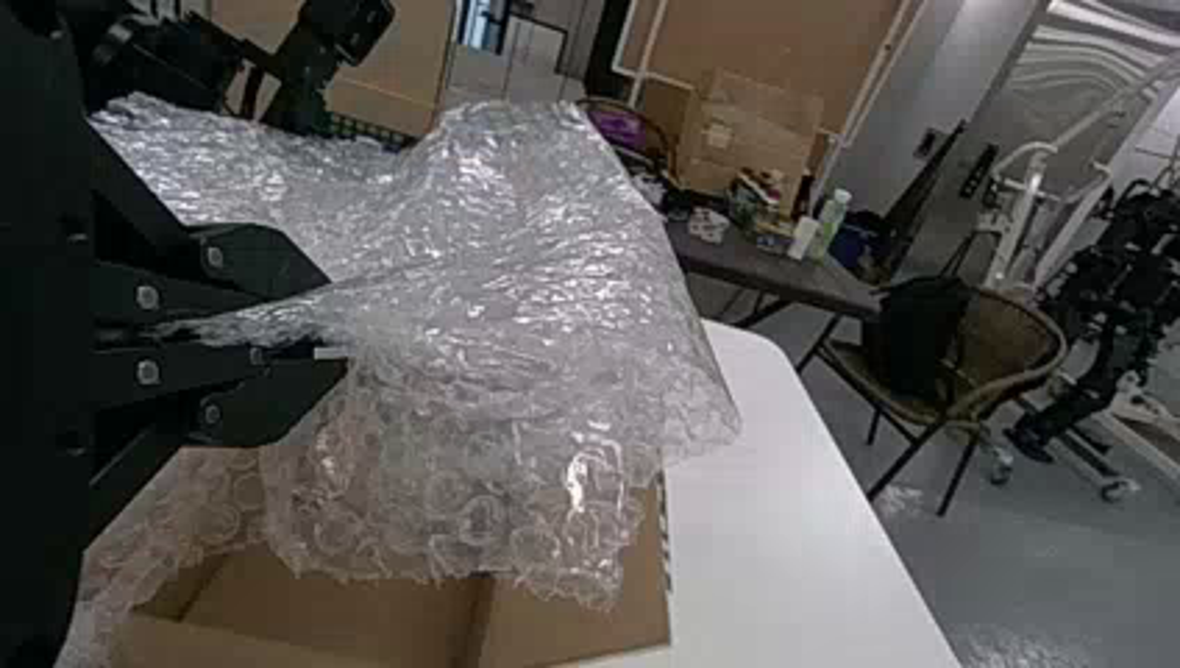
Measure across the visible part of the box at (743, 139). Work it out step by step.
True size ≈ 37.9 cm
Endpoints: (683, 123), (808, 158)
Size in pixels = √((808 − 683)² + (158 − 123)²) = 130 px
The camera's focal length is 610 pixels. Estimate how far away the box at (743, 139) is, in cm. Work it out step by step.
Depth = focal length × true size / size in pixels = 610 × 37.9 / 130 = 177.8 cm
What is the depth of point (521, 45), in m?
5.184
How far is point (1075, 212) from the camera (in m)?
3.617
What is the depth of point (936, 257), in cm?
422.6
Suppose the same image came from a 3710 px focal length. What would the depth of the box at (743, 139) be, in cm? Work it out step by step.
Depth = focal length × true size / size in pixels = 3710 × 37.9 / 130 = 1081.6 cm
